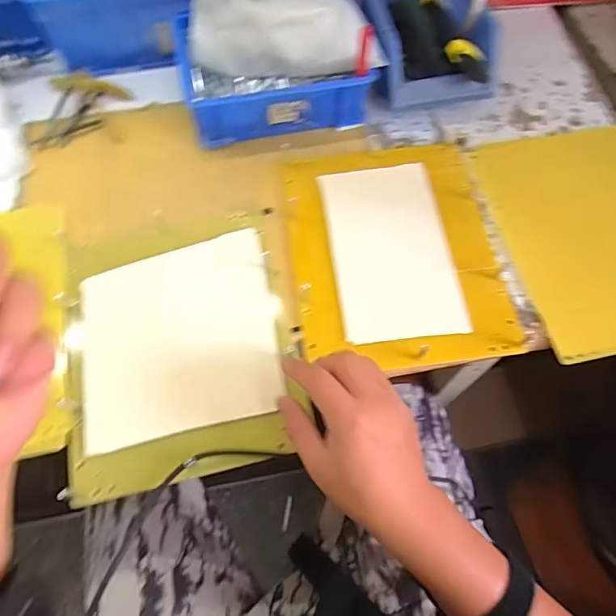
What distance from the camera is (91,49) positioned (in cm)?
53.2

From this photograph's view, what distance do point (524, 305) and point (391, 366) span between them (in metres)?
0.140

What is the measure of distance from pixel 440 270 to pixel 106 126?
0.401 meters

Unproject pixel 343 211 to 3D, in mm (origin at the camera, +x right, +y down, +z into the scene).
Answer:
(36, -98, 477)

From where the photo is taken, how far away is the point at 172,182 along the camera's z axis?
50.2cm

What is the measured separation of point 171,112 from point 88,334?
0.280 metres

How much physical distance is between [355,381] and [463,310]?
0.158 m

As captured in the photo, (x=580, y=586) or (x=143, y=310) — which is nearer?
(x=143, y=310)

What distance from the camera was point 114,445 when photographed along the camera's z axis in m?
0.388

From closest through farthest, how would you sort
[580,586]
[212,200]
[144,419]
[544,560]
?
[144,419], [212,200], [580,586], [544,560]

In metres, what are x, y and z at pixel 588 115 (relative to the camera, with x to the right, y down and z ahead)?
(0.317, -0.217, 0.532)

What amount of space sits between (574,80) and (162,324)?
1.782 feet

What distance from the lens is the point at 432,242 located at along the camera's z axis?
463 millimetres

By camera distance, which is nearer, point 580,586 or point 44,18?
point 44,18

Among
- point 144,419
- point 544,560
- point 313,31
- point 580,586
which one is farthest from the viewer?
point 544,560

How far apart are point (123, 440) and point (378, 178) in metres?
0.351

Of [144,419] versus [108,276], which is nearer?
[144,419]

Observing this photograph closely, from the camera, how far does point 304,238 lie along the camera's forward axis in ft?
1.528

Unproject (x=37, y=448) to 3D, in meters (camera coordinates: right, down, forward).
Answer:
(-0.218, 0.113, 0.381)

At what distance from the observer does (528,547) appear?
96.7cm

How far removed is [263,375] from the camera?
0.417 metres

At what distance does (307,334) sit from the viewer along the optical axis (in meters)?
0.426

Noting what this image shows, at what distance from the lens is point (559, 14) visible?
1.997 ft
